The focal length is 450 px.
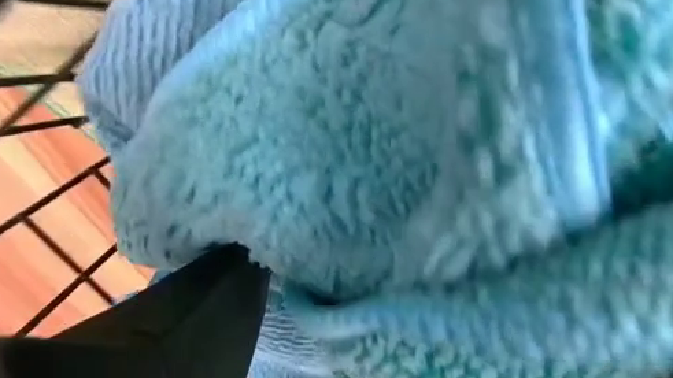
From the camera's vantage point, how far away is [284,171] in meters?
0.082

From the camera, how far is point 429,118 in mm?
70

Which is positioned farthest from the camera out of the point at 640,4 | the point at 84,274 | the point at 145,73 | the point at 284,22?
the point at 84,274

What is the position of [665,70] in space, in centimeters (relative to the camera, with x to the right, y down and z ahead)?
(4.7, -1.7, 6.1)

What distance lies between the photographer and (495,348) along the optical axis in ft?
0.214

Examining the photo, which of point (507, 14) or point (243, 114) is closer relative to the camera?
point (507, 14)

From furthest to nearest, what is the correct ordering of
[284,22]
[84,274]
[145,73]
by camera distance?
[84,274] → [145,73] → [284,22]

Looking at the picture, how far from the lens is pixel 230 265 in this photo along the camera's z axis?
0.085m

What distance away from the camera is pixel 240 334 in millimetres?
88

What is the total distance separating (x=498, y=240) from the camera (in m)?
0.066

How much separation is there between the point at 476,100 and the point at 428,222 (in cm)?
2.0

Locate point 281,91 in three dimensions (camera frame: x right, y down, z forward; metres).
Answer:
(-0.010, -0.018, 0.082)

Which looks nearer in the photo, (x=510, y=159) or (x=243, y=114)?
(x=510, y=159)

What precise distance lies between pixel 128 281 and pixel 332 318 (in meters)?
0.182

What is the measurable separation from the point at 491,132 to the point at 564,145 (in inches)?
0.40

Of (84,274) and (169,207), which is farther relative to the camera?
(84,274)

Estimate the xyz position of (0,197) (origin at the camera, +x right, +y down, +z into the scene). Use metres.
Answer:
(-0.159, 0.004, 0.215)

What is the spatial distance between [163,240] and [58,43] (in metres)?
0.127

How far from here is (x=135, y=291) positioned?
9.05 inches

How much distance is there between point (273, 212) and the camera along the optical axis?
0.082m

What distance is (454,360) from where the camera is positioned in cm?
6.9

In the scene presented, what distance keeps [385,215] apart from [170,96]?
0.170 feet

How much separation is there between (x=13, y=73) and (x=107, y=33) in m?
0.108
